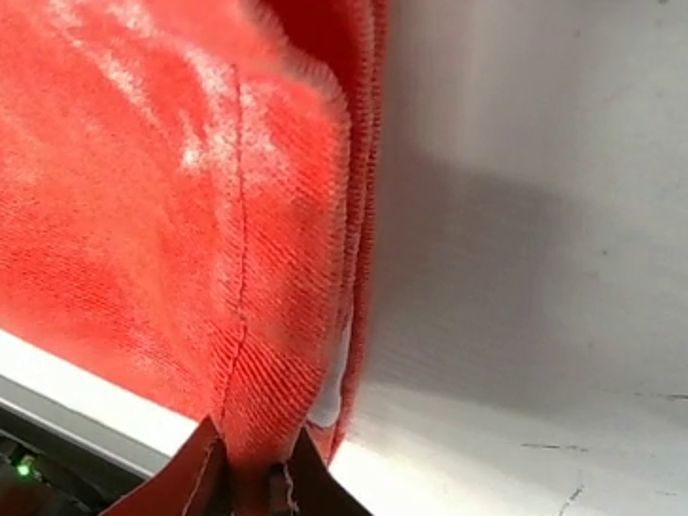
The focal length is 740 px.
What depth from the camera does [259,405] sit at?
117mm

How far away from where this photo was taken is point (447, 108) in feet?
0.30

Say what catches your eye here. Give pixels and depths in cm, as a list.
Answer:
- cloth (59,110): 11.4 cm

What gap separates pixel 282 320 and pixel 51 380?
18.0 centimetres

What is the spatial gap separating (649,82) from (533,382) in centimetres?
5.9

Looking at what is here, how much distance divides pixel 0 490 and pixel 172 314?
0.734ft

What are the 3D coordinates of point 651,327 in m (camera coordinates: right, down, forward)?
(0.041, 0.010, 0.102)

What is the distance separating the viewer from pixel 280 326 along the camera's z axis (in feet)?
0.36

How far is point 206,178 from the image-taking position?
3.92 inches

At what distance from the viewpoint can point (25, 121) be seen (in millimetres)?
121

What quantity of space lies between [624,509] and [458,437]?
3.4 cm

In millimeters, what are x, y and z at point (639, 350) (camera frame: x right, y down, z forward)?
(41, 13, 106)

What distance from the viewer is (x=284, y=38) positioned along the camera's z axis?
0.08 meters

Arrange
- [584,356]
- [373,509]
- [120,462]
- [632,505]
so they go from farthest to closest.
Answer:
[120,462] > [632,505] > [584,356] > [373,509]

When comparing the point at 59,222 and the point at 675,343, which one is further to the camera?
the point at 59,222

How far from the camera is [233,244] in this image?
0.10 meters

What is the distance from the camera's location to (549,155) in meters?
0.09

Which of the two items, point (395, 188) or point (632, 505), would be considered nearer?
point (395, 188)
